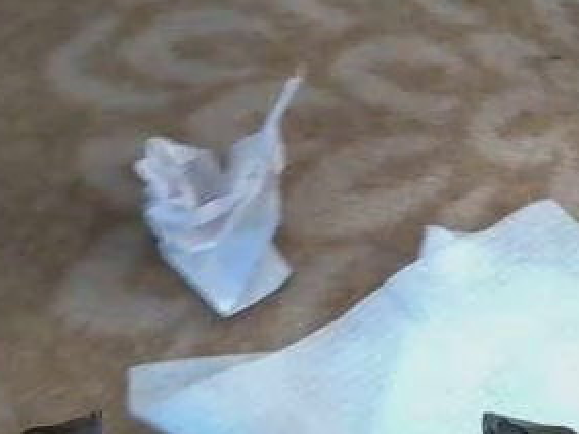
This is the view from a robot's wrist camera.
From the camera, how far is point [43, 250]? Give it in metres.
about 0.31 metres

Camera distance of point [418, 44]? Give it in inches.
about 14 inches

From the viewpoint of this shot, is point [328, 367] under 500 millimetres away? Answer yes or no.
yes

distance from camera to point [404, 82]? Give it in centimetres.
about 34 centimetres

